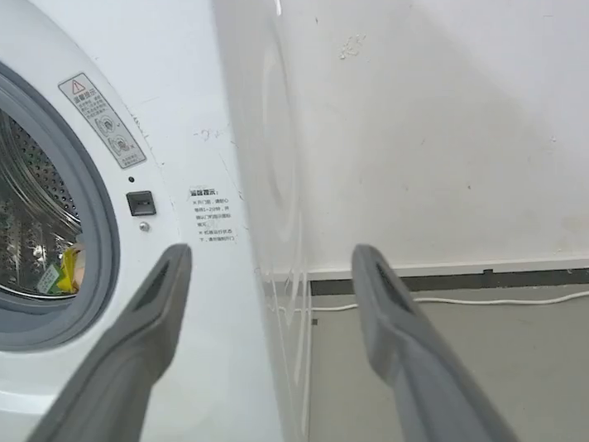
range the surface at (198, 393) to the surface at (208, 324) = 9.6 centimetres.
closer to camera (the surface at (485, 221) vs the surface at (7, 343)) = The surface at (7, 343).
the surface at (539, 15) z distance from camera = 73.9 centimetres.
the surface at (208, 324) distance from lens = 37.8 centimetres.
